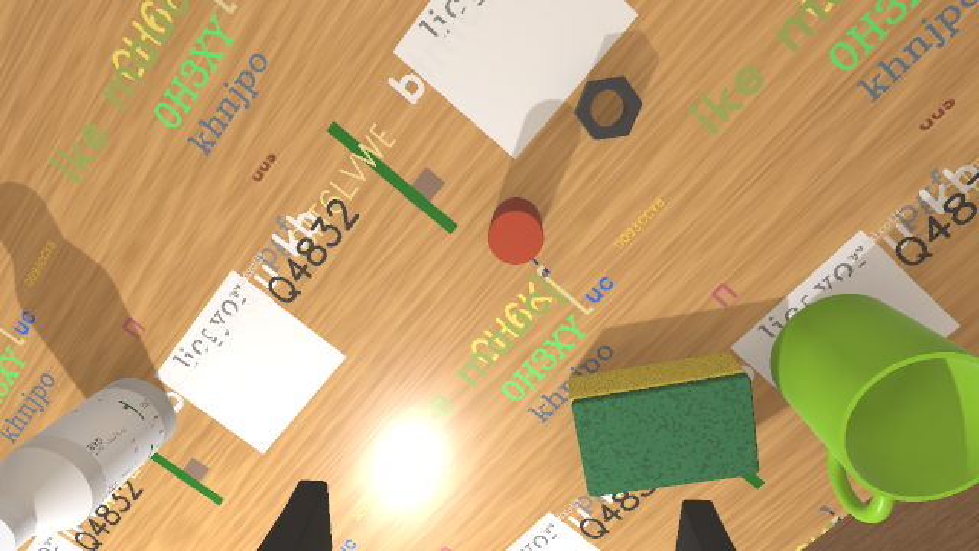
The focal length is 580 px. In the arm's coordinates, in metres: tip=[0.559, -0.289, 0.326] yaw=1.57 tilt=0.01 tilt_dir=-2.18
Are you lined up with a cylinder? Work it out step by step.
Cylinder: pixel (516, 231)
Where the gripper would land: (516, 253)
Error right in the image ≈ 0.000 m
Error up in the image ≈ 0.024 m
Image right, in the arm's axes = (cos(yaw), sin(yaw)) = (cos(1.57), sin(1.57)) = (0.001, 1.000)
Image up, in the arm's axes = (-sin(yaw), cos(yaw)) = (-1.000, 0.001)
Move = error right × image right + error up × image up = 0.000 × (0.001, 1.000) + 0.024 × (-1.000, 0.001) = (-0.024, 0.000) m
Goal = tip + move = (0.559, -0.289) + (-0.024, 0.000) = (0.535, -0.289) m
Length of the move = √((-0.024)² + 0.000²) = 0.024 m
Lined up (within 0.02 m)? 0.024 ≥ 0.02, so no
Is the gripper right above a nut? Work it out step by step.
Nut: pixel (627, 107)
Where the gripper would land: (516, 253)
Error right in the image ≈ 0.059 m
Error up in the image ≈ 0.090 m
Image right, in the arm's axes = (cos(yaw), sin(yaw)) = (cos(1.57), sin(1.57)) = (0.001, 1.000)
Image up, in the arm's axes = (-sin(yaw), cos(yaw)) = (-1.000, 0.001)
Move = error right × image right + error up × image up = 0.059 × (0.001, 1.000) + 0.090 × (-1.000, 0.001) = (-0.090, 0.059) m
Goal = tip + move = (0.559, -0.289) + (-0.090, 0.059) = (0.469, -0.230) m
Length of the move = √((-0.090)² + 0.059²) = 0.108 m
Lined up (within 0.02 m)? 0.108 ≥ 0.02, so no
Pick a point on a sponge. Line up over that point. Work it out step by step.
Sponge: pixel (664, 424)
Where the gripper would land: (516, 253)
Error right in the image ≈ 0.094 m
Error up in the image ≈ -0.095 m
Image right, in the arm's axes = (cos(yaw), sin(yaw)) = (cos(1.57), sin(1.57)) = (0.001, 1.000)
Image up, in the arm's axes = (-sin(yaw), cos(yaw)) = (-1.000, 0.001)
Move = error right × image right + error up × image up = 0.094 × (0.001, 1.000) + (-0.095) × (-1.000, 0.001) = (0.095, 0.094) m
Goal = tip + move = (0.559, -0.289) + (0.095, 0.094) = (0.654, -0.195) m
Length of the move = √(0.095² + 0.094²) = 0.134 m
Lined up before moving (within 0.02 m)? 0.134 ≥ 0.02, so no
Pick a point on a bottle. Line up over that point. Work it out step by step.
Bottle: pixel (81, 459)
Where the gripper would land: (516, 253)
Error right in the image ≈ -0.247 m
Error up in the image ≈ -0.111 m
Image right, in the arm's axes = (cos(yaw), sin(yaw)) = (cos(1.57), sin(1.57)) = (0.001, 1.000)
Image up, in the arm's axes = (-sin(yaw), cos(yaw)) = (-1.000, 0.001)
Move = error right × image right + error up × image up = -0.247 × (0.001, 1.000) + (-0.111) × (-1.000, 0.001) = (0.111, -0.247) m
Goal = tip + move = (0.559, -0.289) + (0.111, -0.247) = (0.670, -0.536) m
Length of the move = √(0.111² + (-0.247)²) = 0.271 m
Lined up before moving (within 0.02 m)? 0.271 ≥ 0.02, so no
